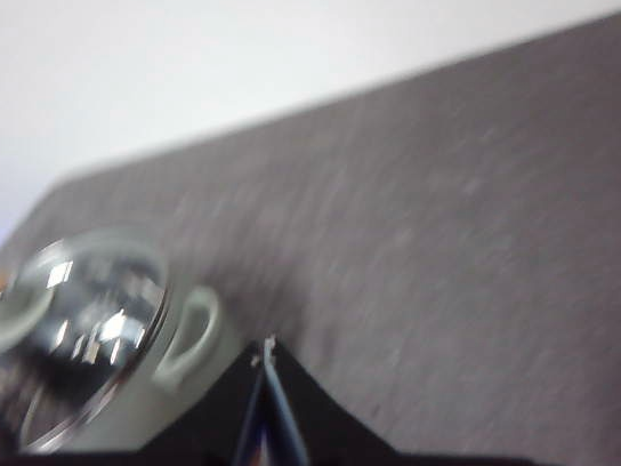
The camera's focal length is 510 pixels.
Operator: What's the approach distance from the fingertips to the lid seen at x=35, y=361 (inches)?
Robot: 12 inches ahead.
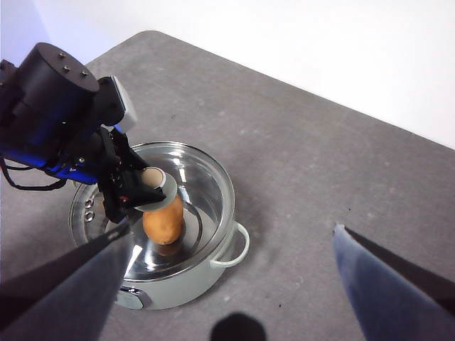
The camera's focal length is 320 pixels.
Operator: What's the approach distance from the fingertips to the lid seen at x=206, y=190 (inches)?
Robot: 15 inches ahead.
